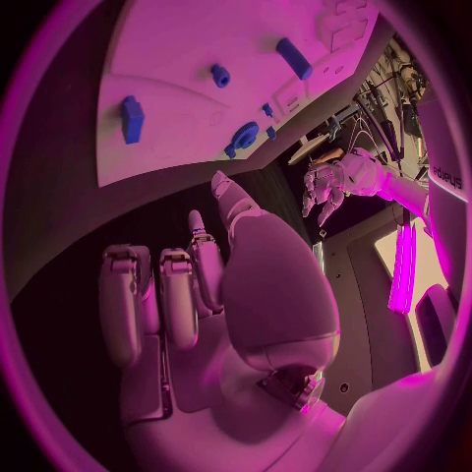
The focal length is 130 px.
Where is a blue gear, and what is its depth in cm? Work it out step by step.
Pixel: (246, 135)
Edges: (234, 147), (257, 125)
Size in pixels = √((257 − 234)² + (147 − 125)²) = 32 px
Physical size ≈ 5.8 cm
Distance = focal length × physical size / size in pixels = 130 × 5.8 / 32 = 23.6 cm
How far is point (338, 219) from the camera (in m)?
2.393
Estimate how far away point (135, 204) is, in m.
0.203
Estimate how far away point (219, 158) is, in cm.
28.5
